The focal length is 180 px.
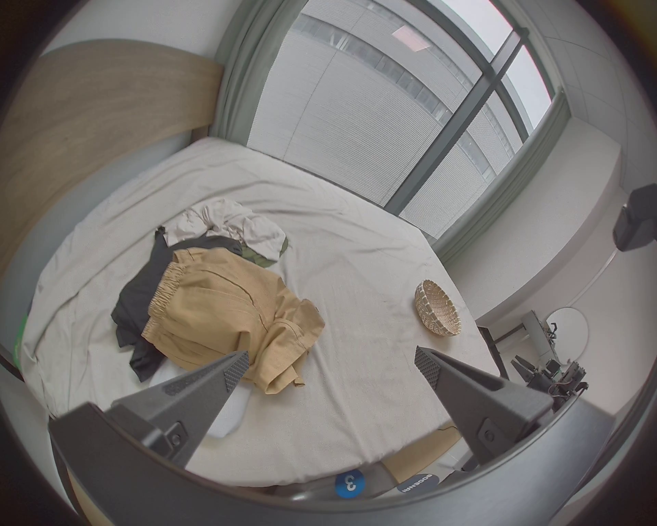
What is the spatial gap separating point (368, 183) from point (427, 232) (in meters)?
0.854

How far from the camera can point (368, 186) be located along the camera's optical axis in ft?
4.721

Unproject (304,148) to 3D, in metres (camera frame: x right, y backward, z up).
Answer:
(-0.168, -1.154, 0.843)

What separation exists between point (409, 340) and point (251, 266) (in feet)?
1.806

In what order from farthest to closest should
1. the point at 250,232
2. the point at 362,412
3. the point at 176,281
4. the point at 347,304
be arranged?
the point at 347,304 → the point at 250,232 → the point at 362,412 → the point at 176,281

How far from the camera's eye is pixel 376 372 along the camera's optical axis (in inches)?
16.52

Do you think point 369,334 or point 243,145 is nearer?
point 369,334

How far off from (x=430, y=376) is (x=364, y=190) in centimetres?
156.7

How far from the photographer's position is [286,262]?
1.736 feet

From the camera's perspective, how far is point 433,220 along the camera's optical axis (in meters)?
1.613

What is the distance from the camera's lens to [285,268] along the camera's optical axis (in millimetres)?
509

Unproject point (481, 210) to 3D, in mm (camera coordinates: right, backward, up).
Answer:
(1552, -1393, 534)

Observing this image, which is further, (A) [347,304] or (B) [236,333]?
(A) [347,304]

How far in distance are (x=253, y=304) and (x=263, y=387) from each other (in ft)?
0.432

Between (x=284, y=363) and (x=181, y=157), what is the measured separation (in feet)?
3.116

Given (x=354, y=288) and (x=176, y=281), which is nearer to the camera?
(x=176, y=281)

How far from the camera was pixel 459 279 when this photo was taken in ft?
5.739

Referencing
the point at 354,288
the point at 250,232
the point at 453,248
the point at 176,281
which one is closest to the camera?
the point at 176,281

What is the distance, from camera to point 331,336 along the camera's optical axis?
0.436 metres

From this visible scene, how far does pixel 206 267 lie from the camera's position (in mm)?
233

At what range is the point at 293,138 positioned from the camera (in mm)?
1095

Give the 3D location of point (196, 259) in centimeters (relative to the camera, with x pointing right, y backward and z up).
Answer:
(-25.3, -29.4, 0.6)

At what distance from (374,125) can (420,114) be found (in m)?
0.404
